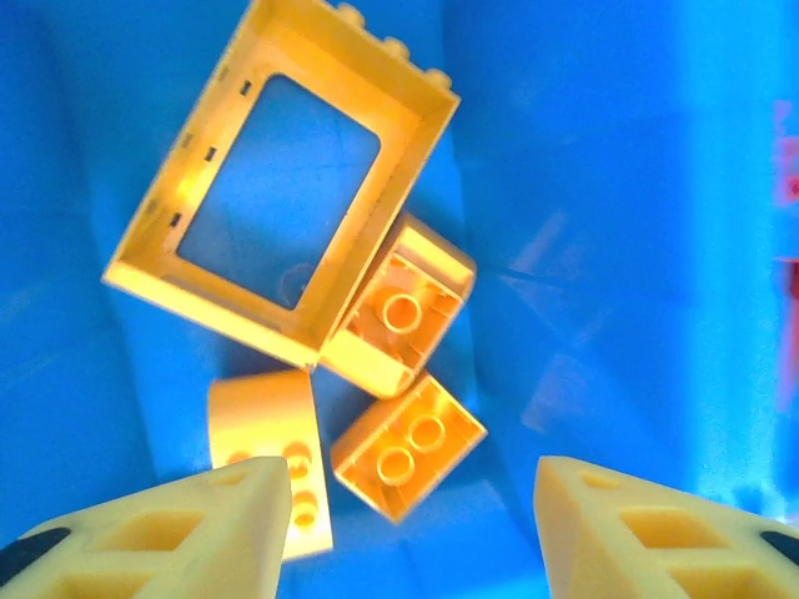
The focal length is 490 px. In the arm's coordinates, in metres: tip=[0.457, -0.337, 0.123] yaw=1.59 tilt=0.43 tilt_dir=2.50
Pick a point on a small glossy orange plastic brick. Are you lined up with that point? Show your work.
Small glossy orange plastic brick: at (412, 437)
Where the gripper would land: (350, 379)
Error right in the picture ≈ 0.022 m
Error up in the picture ≈ -0.022 m
Picture right, in the arm's axes = (cos(yaw), sin(yaw)) = (cos(1.59), sin(1.59)) = (-0.019, 1.000)
Picture up, in the arm's axes = (-sin(yaw), cos(yaw)) = (-1.000, -0.019)
Move = error right × picture right + error up × picture up = 0.022 × (-0.019, 1.000) + (-0.022) × (-1.000, -0.019) = (0.022, 0.022) m
Target = tip + move = (0.457, -0.337) + (0.022, 0.022) = (0.479, -0.315) m
Distance to move = √(0.022² + 0.022²) = 0.031 m
Lined up (within 0.02 m)? 0.031 ≥ 0.02, so no
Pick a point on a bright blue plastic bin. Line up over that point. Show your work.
Bright blue plastic bin: at (597, 171)
Where the gripper would land: (350, 379)
Error right in the picture ≈ 0.045 m
Error up in the picture ≈ 0.061 m
Picture right, in the arm's axes = (cos(yaw), sin(yaw)) = (cos(1.59), sin(1.59)) = (-0.019, 1.000)
Picture up, in the arm's axes = (-sin(yaw), cos(yaw)) = (-1.000, -0.019)
Move = error right × picture right + error up × picture up = 0.045 × (-0.019, 1.000) + 0.061 × (-1.000, -0.019) = (-0.062, 0.044) m
Target = tip + move = (0.457, -0.337) + (-0.062, 0.044) = (0.395, -0.293) m
Distance to move = √((-0.062)² + 0.044²) = 0.076 m
Lined up already (within 0.02 m)? 0.076 ≥ 0.02, so no
